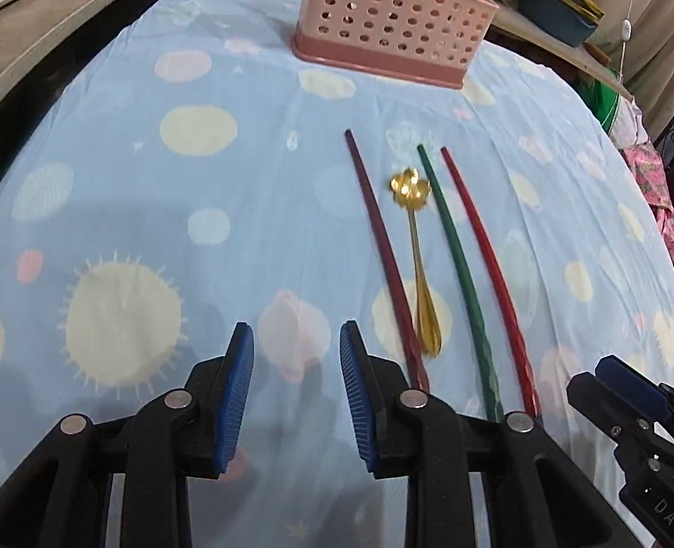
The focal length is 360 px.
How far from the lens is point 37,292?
0.441 feet

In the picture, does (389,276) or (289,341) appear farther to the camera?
(389,276)

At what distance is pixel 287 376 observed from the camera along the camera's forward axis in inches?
6.09

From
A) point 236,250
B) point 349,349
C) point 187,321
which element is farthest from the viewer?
point 236,250

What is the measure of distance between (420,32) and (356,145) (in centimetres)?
14.6

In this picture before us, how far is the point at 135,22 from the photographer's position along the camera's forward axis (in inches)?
10.64

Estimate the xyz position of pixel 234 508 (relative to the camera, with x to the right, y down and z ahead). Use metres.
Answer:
(-0.039, 0.099, 0.121)

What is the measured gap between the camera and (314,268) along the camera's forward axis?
0.604 ft

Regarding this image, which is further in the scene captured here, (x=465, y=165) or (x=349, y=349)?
(x=465, y=165)

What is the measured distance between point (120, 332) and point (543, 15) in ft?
3.170

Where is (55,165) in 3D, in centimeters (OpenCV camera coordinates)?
(-18.0, -6.6, 16.9)

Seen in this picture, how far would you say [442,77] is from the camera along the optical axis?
315mm

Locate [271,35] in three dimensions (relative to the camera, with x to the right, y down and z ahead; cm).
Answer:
(-5.9, -23.1, 28.9)

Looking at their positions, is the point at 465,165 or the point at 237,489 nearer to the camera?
the point at 237,489

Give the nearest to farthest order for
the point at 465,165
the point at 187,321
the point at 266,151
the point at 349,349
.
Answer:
the point at 349,349 < the point at 187,321 < the point at 266,151 < the point at 465,165

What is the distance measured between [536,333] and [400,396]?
16.3cm

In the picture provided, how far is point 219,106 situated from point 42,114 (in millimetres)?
168

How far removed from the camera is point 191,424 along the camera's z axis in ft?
0.237

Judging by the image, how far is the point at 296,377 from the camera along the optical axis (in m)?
0.156

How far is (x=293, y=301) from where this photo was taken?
0.173 metres

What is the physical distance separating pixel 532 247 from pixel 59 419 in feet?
0.985

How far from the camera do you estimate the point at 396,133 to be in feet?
0.833

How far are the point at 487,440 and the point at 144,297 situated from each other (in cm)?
15.1
